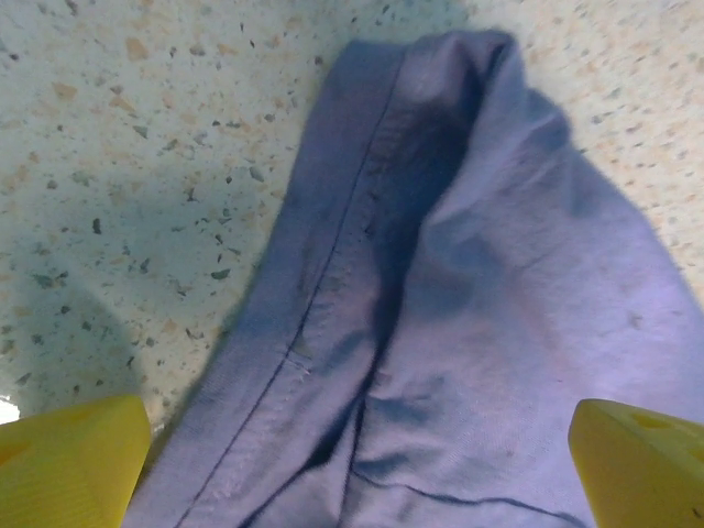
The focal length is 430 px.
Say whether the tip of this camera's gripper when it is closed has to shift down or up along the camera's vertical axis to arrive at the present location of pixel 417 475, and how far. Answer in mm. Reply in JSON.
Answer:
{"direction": "down", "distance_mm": 27}

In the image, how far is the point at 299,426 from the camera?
0.113m

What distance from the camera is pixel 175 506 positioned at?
0.106m

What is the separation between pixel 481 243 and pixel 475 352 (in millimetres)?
32

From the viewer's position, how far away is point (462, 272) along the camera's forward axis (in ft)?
0.395

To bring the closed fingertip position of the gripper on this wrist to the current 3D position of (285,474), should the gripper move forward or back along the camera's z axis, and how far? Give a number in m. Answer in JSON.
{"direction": "forward", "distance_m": 0.020}

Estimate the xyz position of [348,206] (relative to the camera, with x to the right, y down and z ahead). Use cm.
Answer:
(-0.1, -1.5, 11.0)

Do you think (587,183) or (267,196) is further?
(587,183)

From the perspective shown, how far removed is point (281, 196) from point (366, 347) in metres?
0.047

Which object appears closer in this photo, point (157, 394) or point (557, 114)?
point (157, 394)

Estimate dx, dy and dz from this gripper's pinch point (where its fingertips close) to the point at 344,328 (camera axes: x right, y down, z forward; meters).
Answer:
(-0.003, -0.017, 0.022)

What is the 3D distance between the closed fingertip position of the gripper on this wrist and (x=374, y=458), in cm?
3.4

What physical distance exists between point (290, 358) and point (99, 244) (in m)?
0.052

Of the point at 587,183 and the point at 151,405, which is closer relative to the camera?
the point at 151,405

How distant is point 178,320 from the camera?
0.101 m

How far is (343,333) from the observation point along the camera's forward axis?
11.5 centimetres

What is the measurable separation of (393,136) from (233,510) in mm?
106

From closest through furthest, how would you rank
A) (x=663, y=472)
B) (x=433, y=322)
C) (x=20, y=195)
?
(x=663, y=472)
(x=20, y=195)
(x=433, y=322)

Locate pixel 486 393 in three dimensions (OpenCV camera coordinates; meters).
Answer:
(0.040, 0.039, 0.127)

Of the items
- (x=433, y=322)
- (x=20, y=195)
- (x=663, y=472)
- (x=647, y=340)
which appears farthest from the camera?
(x=647, y=340)

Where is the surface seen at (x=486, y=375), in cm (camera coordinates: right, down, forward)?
(4.0, 3.3, 12.6)

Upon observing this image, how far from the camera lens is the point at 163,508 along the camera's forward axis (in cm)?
10.5

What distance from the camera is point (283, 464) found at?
0.112 m

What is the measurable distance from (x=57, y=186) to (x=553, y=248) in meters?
0.128

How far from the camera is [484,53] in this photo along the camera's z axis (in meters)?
0.115

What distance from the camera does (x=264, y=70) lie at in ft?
0.330

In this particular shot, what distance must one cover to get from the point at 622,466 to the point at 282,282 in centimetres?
8.0
